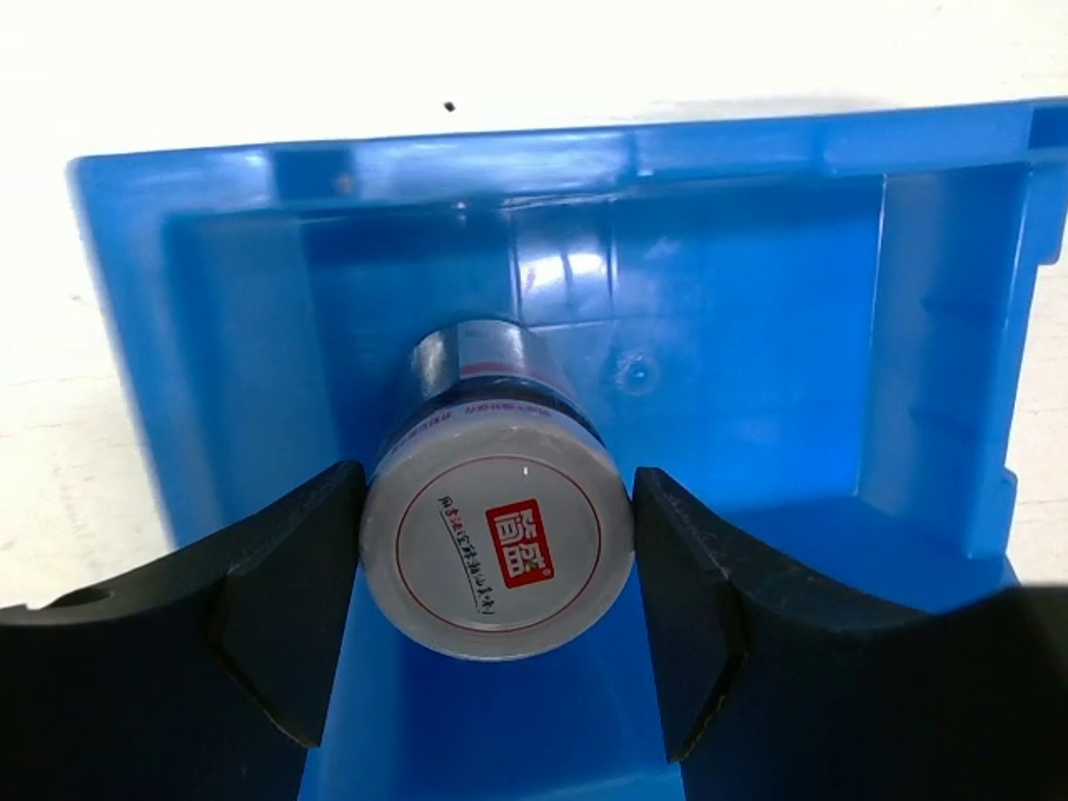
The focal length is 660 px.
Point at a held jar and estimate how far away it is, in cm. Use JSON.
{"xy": [503, 541], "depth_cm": 13.6}
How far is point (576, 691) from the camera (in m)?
0.19
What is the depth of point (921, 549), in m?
0.23
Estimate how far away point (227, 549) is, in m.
0.09
